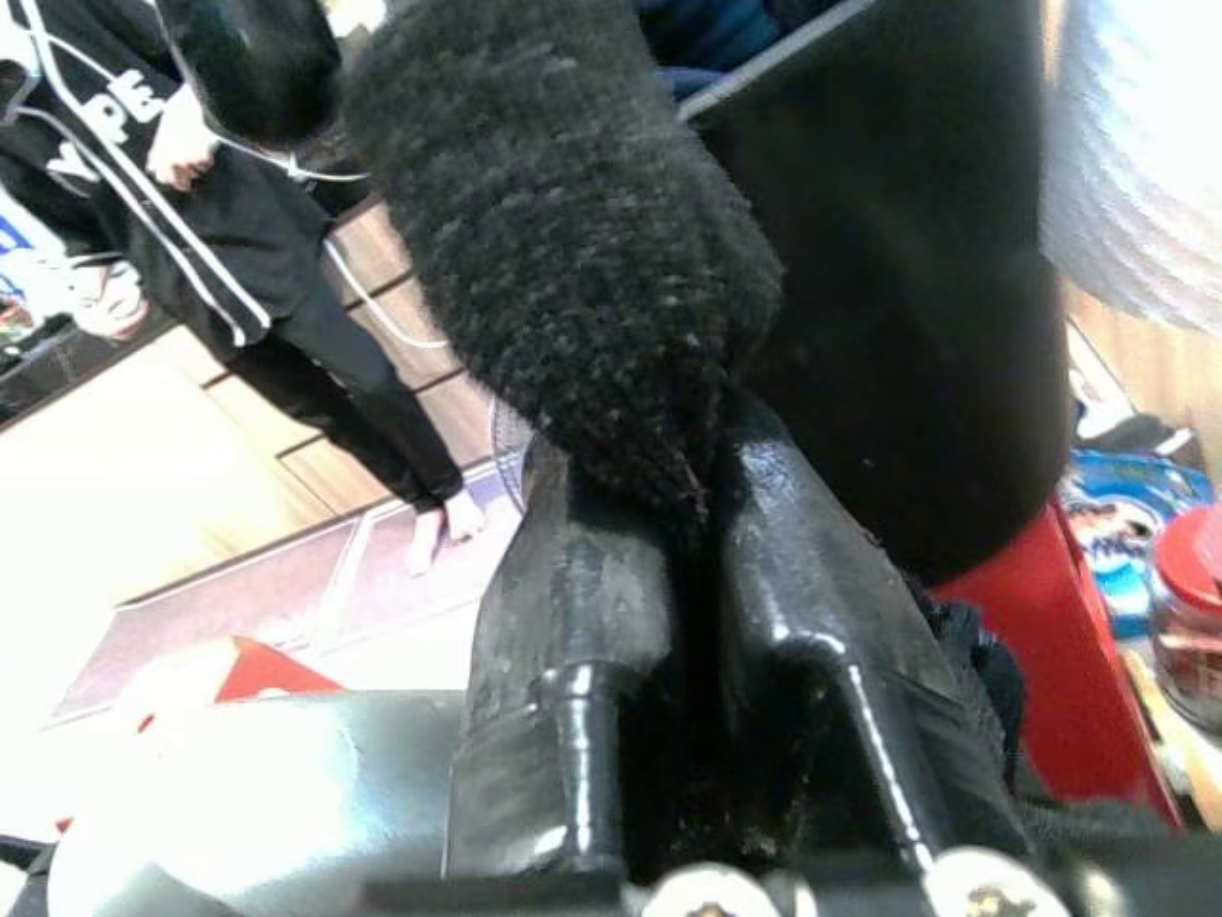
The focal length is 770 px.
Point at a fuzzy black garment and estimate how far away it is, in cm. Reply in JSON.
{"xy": [600, 272], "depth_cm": 5.8}
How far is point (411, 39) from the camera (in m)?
0.062
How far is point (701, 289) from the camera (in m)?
0.060
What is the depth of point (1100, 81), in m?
0.203
